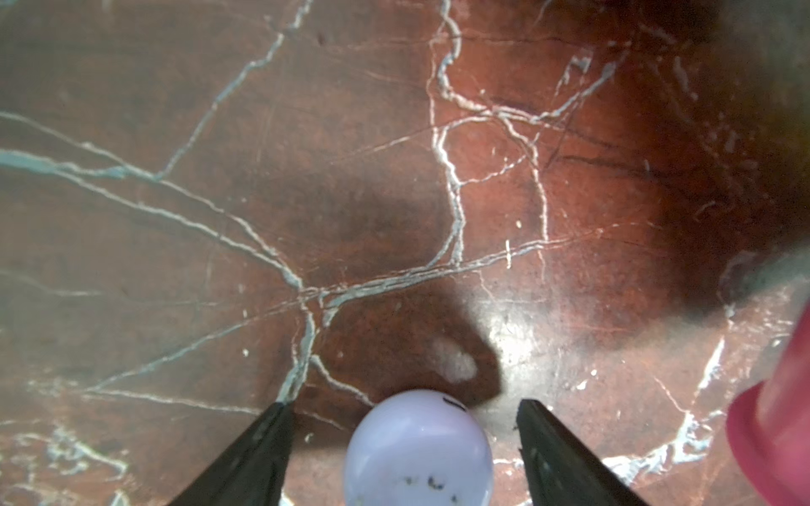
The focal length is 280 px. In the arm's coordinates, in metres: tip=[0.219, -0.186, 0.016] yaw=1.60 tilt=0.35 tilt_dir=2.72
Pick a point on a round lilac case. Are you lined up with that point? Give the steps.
Round lilac case: at (417, 456)
Going straight down, the gripper lands at: (404, 411)
Offset right in the image ≈ 0.001 m
Offset up in the image ≈ -0.003 m
Image right, in the arm's axes = (cos(yaw), sin(yaw)) = (cos(1.60), sin(1.60)) = (-0.029, 1.000)
Image up, in the arm's axes = (-sin(yaw), cos(yaw)) = (-1.000, -0.029)
Move = offset right * image right + offset up * image up = 0.001 * (-0.029, 1.000) + (-0.003) * (-1.000, -0.029) = (0.003, 0.001) m
Target = tip + move = (0.219, -0.186) + (0.003, 0.001) = (0.222, -0.185) m
Distance to move = sqrt(0.003^2 + 0.001^2) = 0.003 m
Lined up (within 0.02 m)? 0.003 < 0.02, so yes
